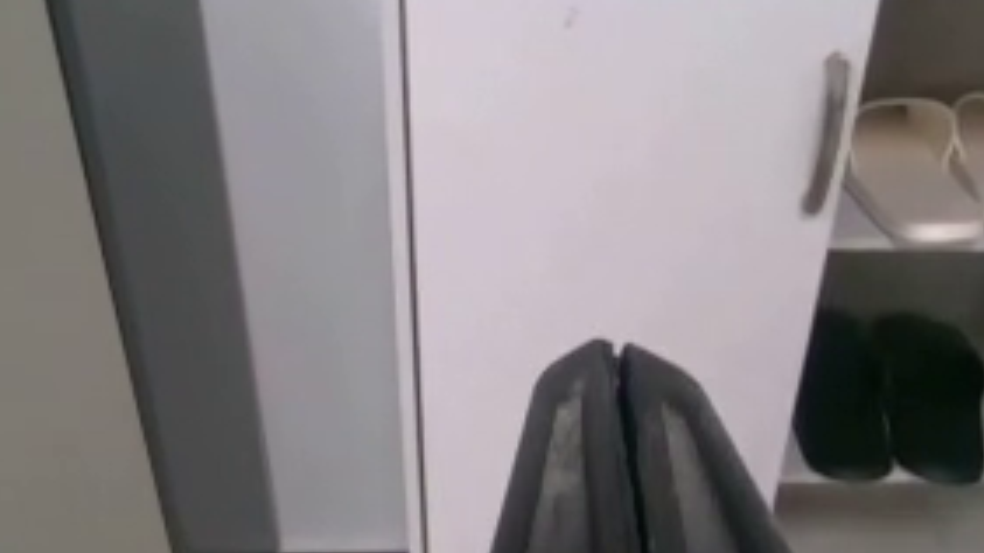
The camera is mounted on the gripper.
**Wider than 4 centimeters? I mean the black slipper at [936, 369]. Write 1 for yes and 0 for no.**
1

